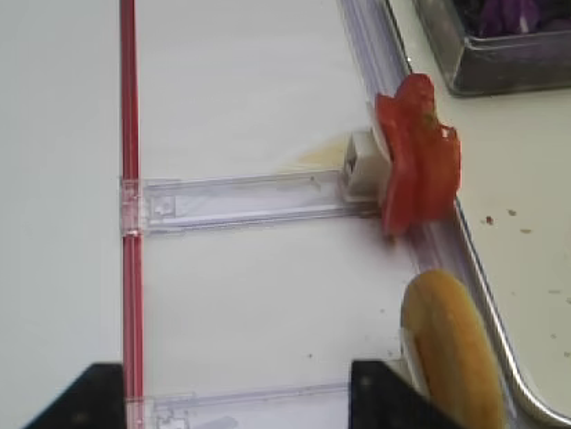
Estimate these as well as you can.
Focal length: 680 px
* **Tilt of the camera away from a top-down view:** 36 deg
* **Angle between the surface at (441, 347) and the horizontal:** 87 deg
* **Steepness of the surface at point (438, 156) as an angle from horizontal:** 48 deg
